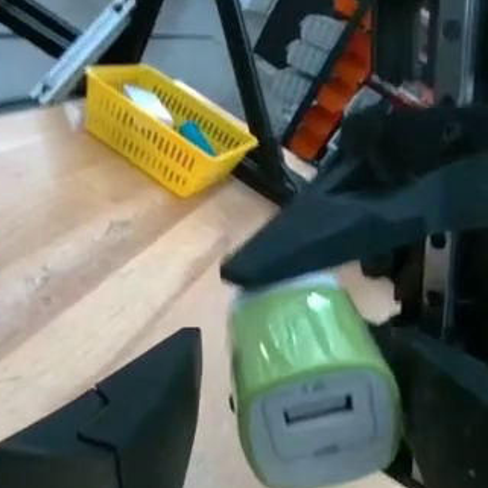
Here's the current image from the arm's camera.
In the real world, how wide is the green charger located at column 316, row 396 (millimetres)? About 28 mm across.
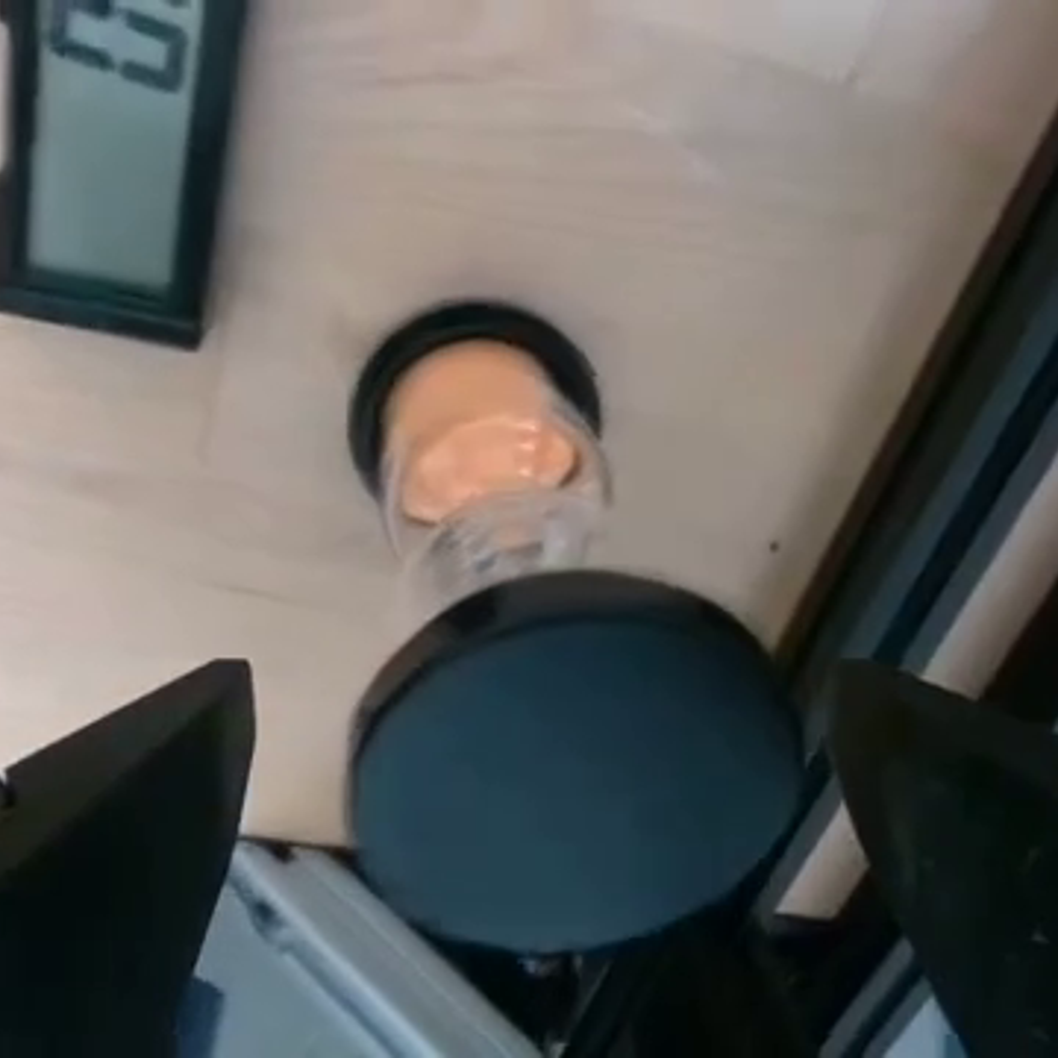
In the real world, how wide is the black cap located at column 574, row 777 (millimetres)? About 49 mm across.
